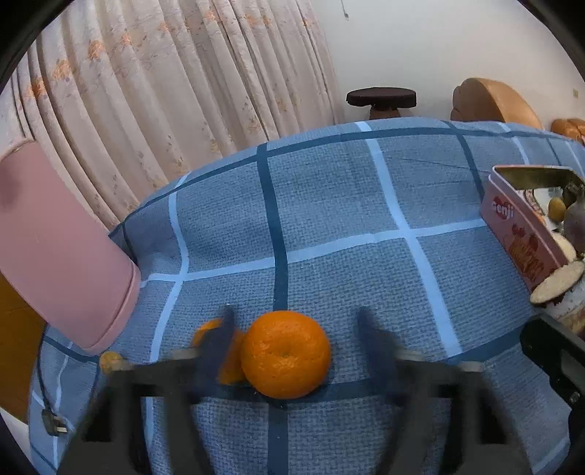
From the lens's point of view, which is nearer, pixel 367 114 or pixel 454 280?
pixel 454 280

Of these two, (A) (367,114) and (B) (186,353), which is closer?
(B) (186,353)

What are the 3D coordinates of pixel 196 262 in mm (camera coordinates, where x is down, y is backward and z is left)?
(10, -208, 96)

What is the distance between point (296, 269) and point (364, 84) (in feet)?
8.079

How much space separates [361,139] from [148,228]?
245 mm

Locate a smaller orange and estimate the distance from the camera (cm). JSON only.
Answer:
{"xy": [233, 369], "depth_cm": 10.8}

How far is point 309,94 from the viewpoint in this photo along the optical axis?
155.4cm

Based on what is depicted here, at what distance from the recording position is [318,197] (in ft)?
0.620

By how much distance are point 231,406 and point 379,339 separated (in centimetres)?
9.4

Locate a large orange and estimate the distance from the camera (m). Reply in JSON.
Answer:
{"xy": [286, 359], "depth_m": 0.093}

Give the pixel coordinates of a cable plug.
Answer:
[52, 425]

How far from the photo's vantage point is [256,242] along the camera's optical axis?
19.1 cm

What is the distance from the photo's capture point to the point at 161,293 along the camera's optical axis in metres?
0.187

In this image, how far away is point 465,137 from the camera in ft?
0.531

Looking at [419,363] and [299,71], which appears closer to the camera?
[419,363]

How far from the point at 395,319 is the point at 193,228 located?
19.2 cm

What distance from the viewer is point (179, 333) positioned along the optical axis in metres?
0.152

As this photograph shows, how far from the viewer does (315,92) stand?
159.3cm

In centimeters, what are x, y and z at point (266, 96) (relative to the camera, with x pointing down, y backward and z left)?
(-94.9, -113.4, 16.9)

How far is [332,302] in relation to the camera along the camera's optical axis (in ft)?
0.469

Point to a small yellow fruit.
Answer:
[111, 360]
